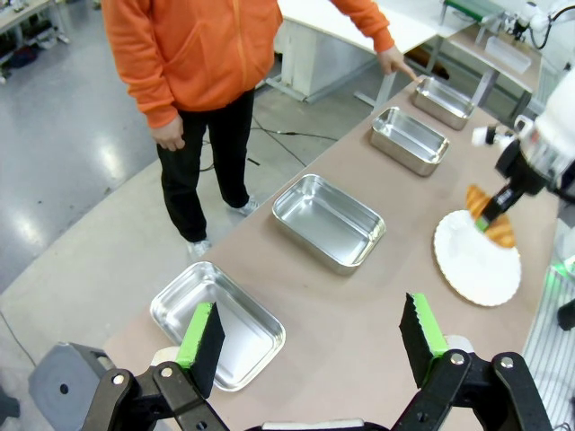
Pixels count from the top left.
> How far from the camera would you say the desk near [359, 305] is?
Depth: 530 mm.
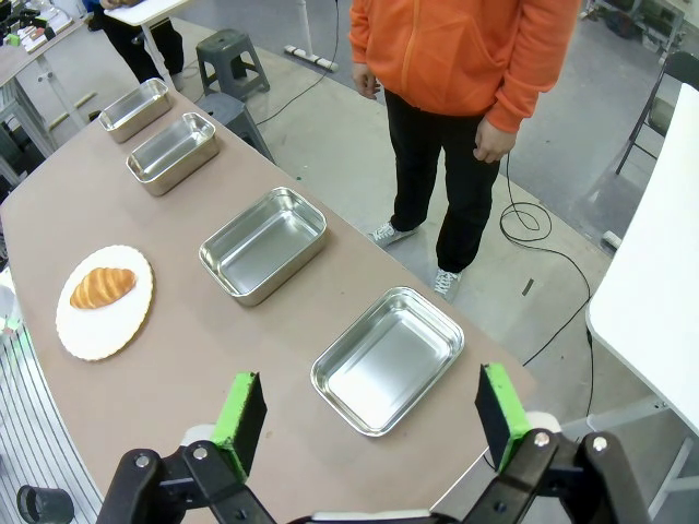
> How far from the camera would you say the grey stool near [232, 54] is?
Depth: 1958 mm.
